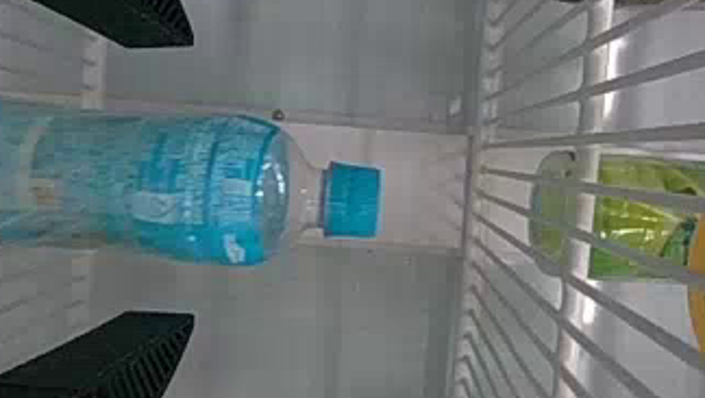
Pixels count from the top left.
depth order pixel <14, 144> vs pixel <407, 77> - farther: Pixel <407, 77>.
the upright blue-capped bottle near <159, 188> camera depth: 177 millimeters.
